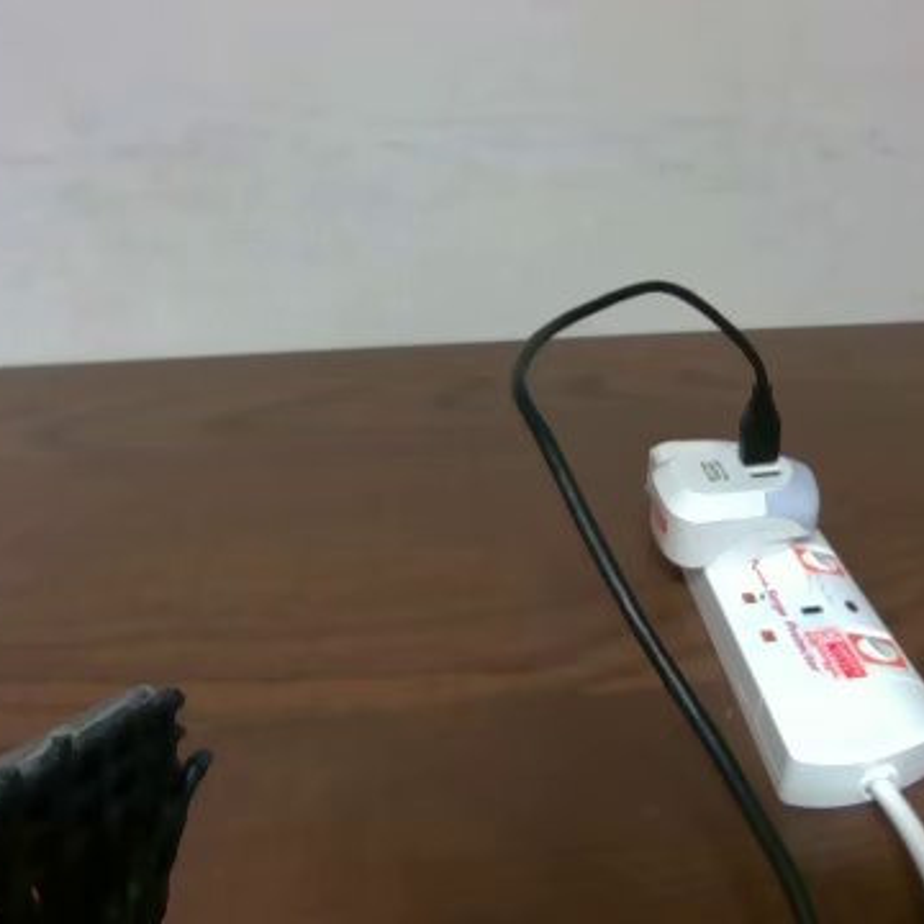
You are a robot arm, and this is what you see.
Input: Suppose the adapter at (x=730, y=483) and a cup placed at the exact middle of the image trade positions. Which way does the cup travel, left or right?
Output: right
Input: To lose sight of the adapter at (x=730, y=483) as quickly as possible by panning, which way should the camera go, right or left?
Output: left
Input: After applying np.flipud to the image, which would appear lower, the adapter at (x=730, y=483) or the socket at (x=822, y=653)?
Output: the adapter
